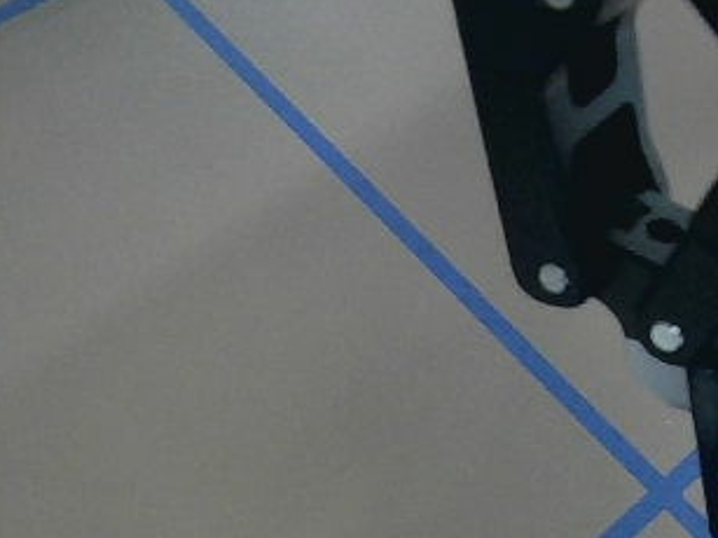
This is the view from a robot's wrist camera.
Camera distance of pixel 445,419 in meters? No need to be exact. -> 0.47m
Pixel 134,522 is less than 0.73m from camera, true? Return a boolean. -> true
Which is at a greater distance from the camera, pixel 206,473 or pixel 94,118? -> pixel 94,118
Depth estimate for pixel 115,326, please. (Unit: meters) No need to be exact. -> 0.49m
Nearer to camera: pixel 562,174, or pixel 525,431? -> pixel 562,174
